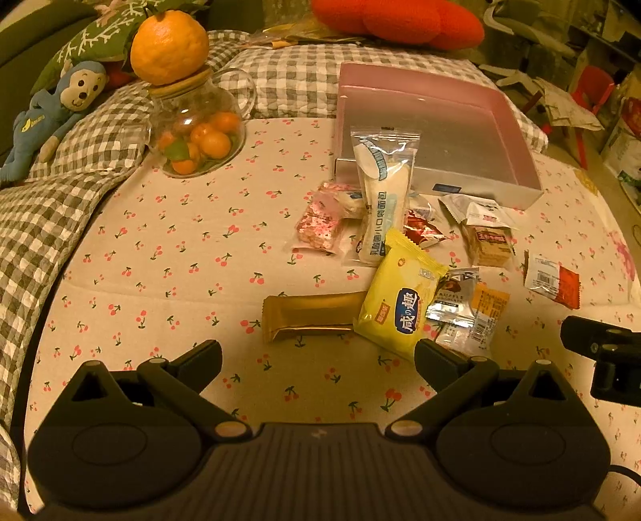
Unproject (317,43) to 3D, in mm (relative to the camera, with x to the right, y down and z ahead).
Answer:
(-1, -445, 456)

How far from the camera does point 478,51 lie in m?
1.397

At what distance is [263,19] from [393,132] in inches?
32.62

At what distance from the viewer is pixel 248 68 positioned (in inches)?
15.26

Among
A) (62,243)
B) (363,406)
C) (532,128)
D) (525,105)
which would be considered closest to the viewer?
(363,406)

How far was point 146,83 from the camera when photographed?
0.422m

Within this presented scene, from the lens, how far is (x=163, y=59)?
22.6 centimetres

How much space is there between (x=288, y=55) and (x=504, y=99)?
0.360m

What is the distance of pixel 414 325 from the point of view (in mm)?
212

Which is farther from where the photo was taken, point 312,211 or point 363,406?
point 312,211

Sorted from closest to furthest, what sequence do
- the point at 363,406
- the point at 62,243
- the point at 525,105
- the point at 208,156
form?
the point at 363,406 → the point at 62,243 → the point at 208,156 → the point at 525,105

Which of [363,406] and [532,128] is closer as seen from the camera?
[363,406]

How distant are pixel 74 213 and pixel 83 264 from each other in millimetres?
69

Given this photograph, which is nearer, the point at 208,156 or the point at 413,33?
the point at 208,156

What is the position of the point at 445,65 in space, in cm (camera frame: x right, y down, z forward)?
(22.9, -37.2, 40.4)

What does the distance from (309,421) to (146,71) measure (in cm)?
38.0

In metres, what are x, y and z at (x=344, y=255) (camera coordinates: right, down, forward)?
(0.025, -0.016, 0.276)

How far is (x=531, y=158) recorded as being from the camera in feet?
0.939

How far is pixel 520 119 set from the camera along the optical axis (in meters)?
0.372

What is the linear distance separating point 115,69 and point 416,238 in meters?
0.669

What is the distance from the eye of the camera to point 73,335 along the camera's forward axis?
0.231 m

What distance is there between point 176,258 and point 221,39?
2.343 ft

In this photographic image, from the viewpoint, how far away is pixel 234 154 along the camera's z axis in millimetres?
366
